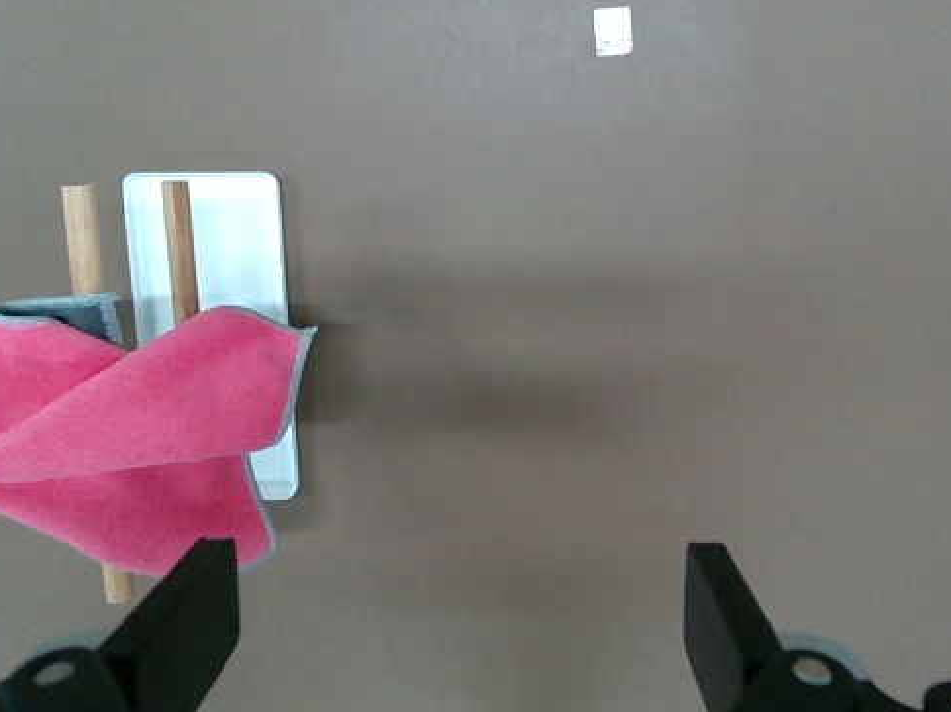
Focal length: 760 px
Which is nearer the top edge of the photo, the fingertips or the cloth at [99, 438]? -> the cloth at [99, 438]
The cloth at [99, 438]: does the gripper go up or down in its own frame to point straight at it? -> down
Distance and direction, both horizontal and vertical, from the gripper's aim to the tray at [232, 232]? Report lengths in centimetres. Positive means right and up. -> (-18.5, +5.6)
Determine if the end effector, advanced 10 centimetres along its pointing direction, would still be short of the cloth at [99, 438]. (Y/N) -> Y
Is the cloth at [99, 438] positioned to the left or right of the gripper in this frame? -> left
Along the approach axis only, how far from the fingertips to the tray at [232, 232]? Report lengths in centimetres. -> 36.6
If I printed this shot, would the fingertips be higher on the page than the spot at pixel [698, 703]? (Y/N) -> Y
